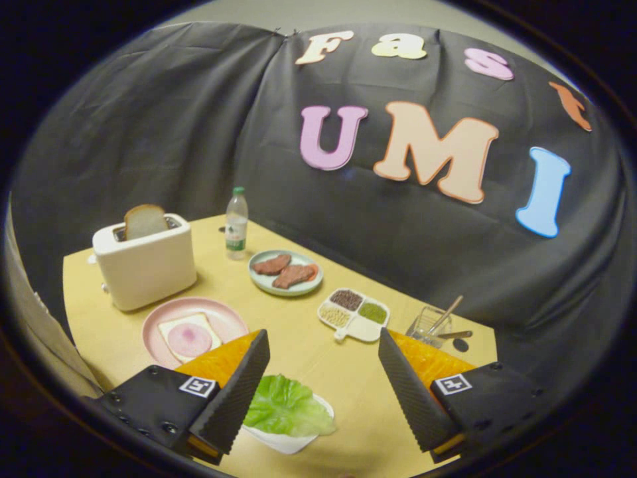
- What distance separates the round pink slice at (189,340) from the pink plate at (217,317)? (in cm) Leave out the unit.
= 10
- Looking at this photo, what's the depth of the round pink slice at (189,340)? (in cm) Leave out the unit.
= 31
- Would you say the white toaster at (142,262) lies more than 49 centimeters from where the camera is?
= nope
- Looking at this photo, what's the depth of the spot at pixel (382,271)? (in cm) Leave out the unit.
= 74
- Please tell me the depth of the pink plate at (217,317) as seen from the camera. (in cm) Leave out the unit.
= 40
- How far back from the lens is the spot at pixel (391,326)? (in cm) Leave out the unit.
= 47
